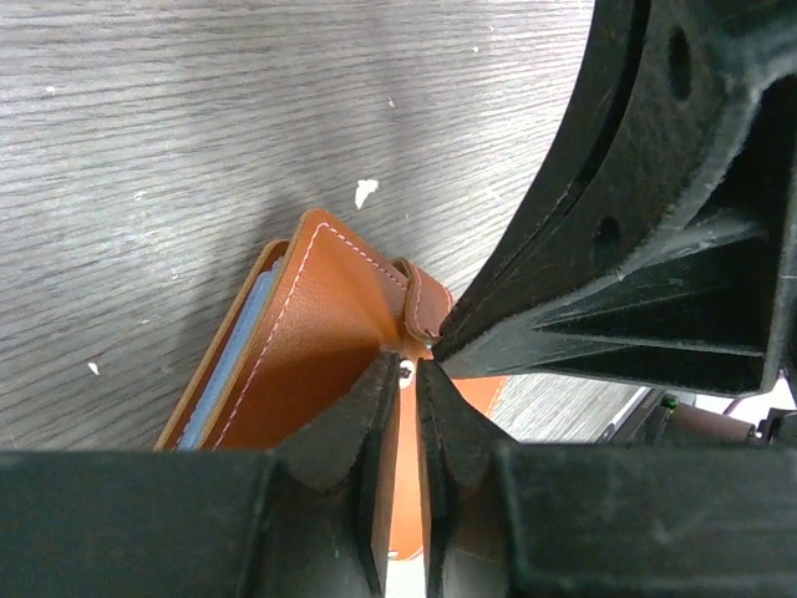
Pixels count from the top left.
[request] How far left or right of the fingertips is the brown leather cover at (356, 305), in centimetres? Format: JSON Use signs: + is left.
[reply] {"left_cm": 1.2}
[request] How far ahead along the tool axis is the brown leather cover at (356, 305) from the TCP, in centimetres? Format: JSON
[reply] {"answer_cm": 0.6}
